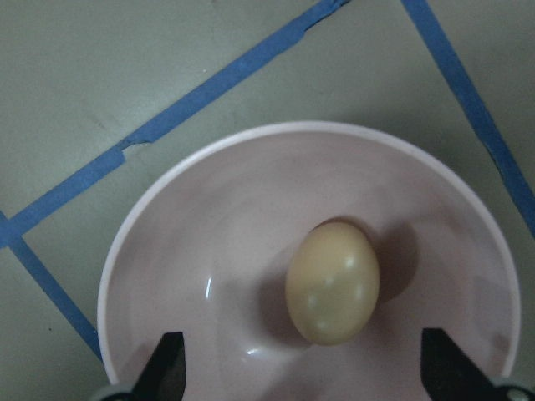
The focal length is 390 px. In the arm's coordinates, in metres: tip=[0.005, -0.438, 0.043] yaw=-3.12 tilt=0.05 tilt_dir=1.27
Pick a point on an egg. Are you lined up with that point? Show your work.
Egg: at (331, 288)
Where the gripper would land: (298, 325)
Gap right in the image ≈ 0.014 m
Gap up in the image ≈ 0.018 m
Image right, in the arm's axes = (cos(yaw), sin(yaw)) = (cos(-3.12), sin(-3.12)) = (-1.000, -0.022)
Image up, in the arm's axes = (-sin(yaw), cos(yaw)) = (0.022, -1.000)
Move = gap right * image right + gap up * image up = 0.014 * (-1.000, -0.022) + 0.018 * (0.022, -1.000) = (-0.014, -0.018) m
Target = tip + move = (0.005, -0.438) + (-0.014, -0.018) = (-0.009, -0.456) m
Length of the move = sqrt((-0.014)^2 + (-0.018)^2) = 0.023 m
Lined up (within 0.02 m)? 0.023 >= 0.02, so no
